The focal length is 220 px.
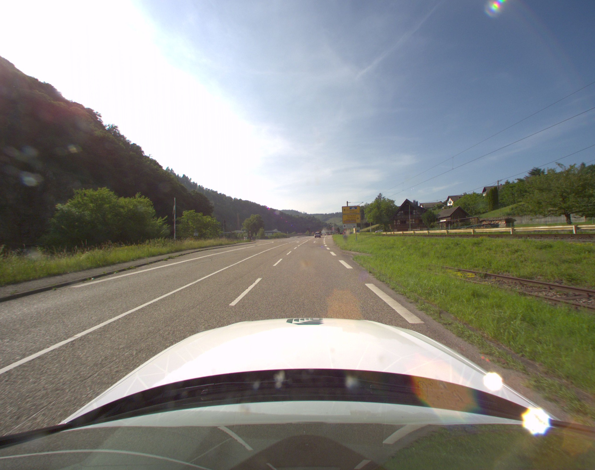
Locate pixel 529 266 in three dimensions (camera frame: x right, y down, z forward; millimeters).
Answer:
(7677, 1101, 7502)

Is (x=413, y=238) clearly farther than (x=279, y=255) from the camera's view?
Yes

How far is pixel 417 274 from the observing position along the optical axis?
6.84 metres

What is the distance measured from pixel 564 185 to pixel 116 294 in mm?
32838

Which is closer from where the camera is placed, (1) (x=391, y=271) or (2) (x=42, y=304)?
(2) (x=42, y=304)

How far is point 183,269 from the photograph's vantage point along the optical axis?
914 centimetres

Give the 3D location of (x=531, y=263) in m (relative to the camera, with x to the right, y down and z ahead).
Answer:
(7.86, 1.01, 7.61)

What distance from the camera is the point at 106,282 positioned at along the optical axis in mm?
6627

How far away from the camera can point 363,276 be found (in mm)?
7478

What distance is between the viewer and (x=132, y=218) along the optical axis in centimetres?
2639

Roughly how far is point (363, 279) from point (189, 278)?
5.66 metres

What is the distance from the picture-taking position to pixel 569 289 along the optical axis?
5504 millimetres

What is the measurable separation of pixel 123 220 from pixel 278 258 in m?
24.2

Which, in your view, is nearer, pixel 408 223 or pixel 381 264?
pixel 381 264

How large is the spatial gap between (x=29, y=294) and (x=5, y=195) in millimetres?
86230

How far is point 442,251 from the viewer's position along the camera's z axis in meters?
11.9

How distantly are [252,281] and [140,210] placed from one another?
25832mm

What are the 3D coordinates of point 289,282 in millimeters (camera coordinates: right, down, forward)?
(-367, 1442, 6700)

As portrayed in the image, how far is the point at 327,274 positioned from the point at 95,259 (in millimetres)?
10349

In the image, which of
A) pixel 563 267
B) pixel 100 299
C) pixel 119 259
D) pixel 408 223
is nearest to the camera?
pixel 100 299

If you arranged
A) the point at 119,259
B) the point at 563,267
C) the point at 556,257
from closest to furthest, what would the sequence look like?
the point at 563,267 → the point at 556,257 → the point at 119,259

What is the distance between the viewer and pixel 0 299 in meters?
4.96

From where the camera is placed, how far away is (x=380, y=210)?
76.7 metres
